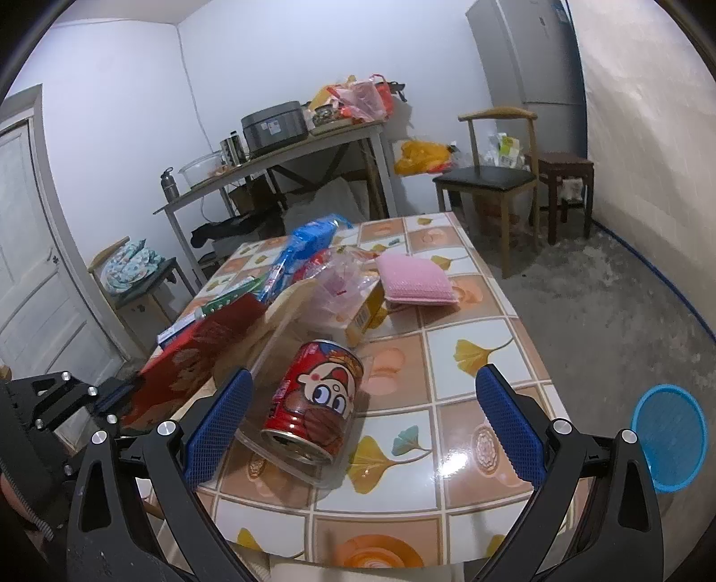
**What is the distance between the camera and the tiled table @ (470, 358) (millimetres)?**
Estimated at 246 mm.

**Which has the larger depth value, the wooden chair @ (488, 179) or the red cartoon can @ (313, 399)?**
The wooden chair, it's more distant.

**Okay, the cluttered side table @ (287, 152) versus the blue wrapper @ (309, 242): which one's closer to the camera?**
the blue wrapper

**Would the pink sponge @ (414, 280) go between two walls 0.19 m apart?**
yes

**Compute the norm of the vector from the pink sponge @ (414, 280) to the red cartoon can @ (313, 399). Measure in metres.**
Around 0.178 m, point to point.

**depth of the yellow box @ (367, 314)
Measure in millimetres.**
That's 318 mm.

